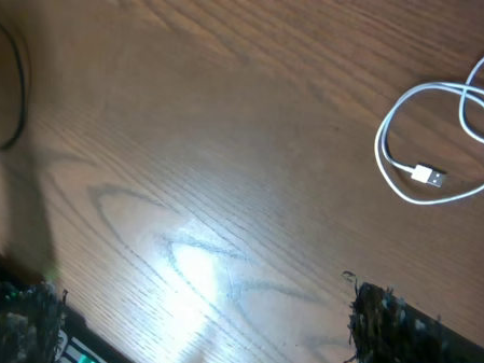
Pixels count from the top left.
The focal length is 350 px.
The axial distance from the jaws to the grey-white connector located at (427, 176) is 23.1 cm.
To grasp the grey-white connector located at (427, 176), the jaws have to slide right.
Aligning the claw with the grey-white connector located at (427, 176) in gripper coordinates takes 21.4 cm to the right and 5.0 cm down.
